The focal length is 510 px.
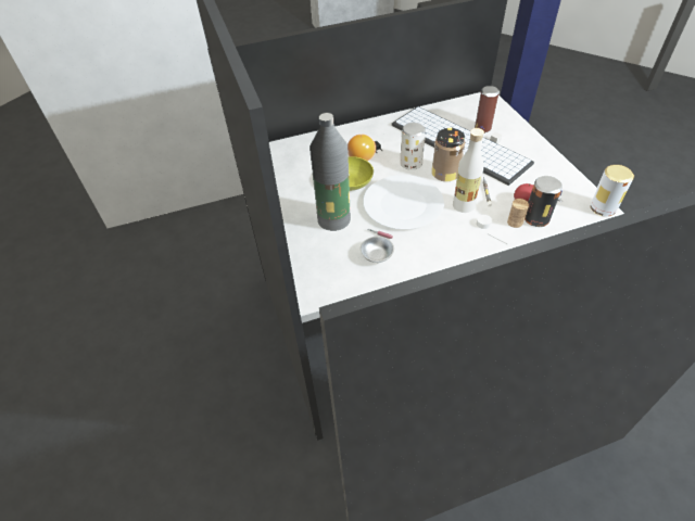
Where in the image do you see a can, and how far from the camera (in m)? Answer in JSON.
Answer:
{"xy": [412, 145], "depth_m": 1.397}

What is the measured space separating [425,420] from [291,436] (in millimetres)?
854

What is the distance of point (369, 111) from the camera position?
165.9 cm

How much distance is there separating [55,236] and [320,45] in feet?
5.24

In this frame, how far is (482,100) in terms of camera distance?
149.1cm

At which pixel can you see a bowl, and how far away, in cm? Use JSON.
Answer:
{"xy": [377, 249], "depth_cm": 125.9}

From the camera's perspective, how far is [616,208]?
129.0 centimetres

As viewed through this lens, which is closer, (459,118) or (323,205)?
(323,205)

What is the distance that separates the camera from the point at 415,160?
143.3 cm

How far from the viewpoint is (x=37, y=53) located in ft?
5.65

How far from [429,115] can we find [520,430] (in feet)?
3.20

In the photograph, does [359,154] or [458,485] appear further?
[359,154]

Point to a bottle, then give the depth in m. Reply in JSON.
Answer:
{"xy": [469, 175], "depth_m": 1.244}

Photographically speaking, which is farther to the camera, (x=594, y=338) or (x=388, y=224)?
(x=388, y=224)

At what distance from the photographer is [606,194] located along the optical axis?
4.135 ft

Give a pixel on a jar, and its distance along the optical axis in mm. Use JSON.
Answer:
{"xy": [447, 153], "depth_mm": 1345}

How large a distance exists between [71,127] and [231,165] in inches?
25.58

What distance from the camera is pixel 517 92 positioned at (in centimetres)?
253.1

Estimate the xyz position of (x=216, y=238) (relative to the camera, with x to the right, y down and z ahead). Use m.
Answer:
(-0.582, -0.099, 2.254)

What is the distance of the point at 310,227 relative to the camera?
4.344 ft

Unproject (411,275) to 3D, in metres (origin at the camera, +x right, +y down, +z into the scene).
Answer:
(0.151, 0.035, 1.205)
